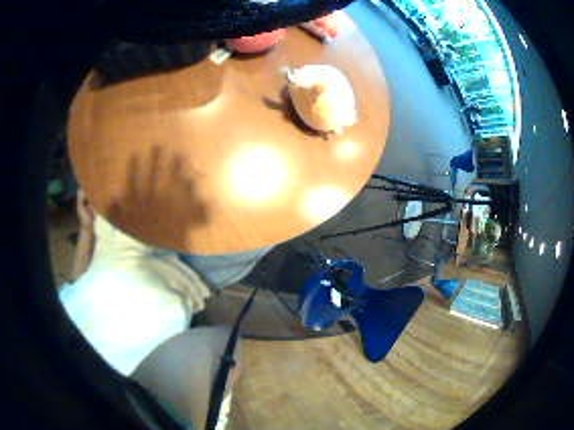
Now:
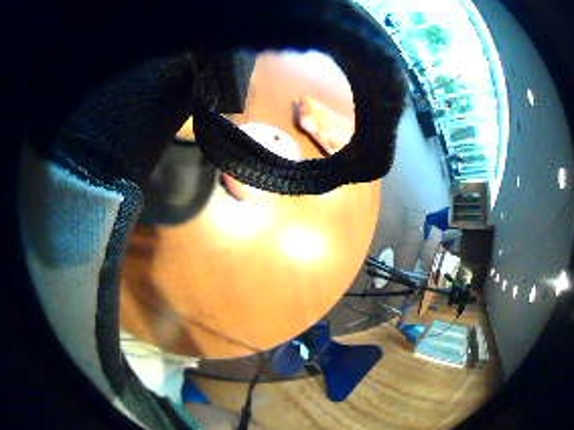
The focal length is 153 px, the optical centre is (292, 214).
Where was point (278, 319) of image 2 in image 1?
[288, 197]
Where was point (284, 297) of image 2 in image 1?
[292, 165]
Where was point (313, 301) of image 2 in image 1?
[329, 180]
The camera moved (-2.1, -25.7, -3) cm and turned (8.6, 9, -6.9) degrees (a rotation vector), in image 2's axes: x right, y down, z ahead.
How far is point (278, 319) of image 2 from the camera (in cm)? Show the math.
Same point in image 1: (288, 197)
Lens distortion: too large to triangulate
Depth ≈ 33.6 cm
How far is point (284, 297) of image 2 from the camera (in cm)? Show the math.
Same point in image 1: (292, 165)
Lens distortion: too large to triangulate
Depth ≈ 34.2 cm
